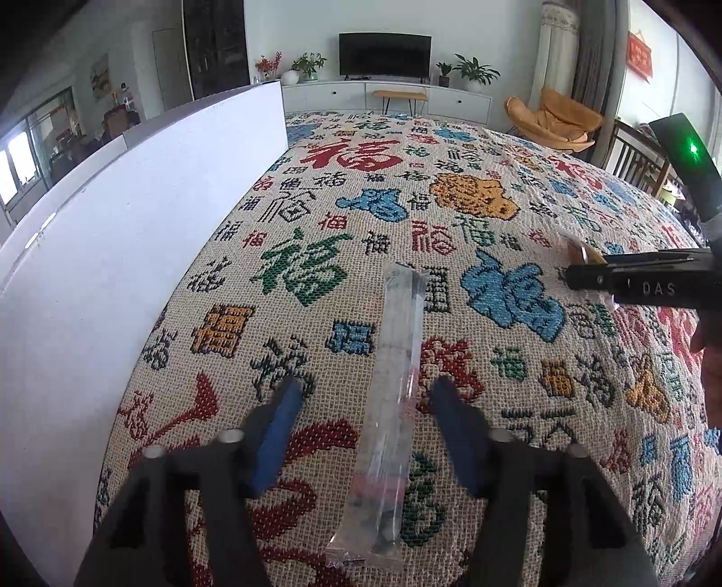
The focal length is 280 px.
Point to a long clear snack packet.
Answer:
(398, 361)

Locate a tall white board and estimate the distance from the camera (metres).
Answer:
[136,225], 0.121 metres

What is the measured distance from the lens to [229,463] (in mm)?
60

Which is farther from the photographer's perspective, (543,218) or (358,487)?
(543,218)

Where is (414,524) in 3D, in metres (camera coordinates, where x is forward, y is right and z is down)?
(0.087, 0.020, 0.086)

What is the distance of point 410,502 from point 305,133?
1.535ft

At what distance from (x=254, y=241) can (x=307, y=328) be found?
0.09 metres

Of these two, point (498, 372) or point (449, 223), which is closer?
point (498, 372)

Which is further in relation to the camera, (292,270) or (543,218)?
(543,218)

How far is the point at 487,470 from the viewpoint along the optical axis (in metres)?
0.06

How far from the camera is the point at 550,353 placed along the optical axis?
13.4 centimetres

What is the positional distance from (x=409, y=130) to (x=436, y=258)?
0.32 metres

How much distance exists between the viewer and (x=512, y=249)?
19.0cm

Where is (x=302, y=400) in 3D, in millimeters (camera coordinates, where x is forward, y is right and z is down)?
(117, -28, 40)

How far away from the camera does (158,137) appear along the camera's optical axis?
11.9 cm

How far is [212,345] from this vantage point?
5.43 inches

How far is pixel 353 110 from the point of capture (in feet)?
7.04

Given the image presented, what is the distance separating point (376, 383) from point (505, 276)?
0.382 feet

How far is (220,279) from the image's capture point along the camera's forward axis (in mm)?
169

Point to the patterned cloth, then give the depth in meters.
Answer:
[315,271], 0.173 meters
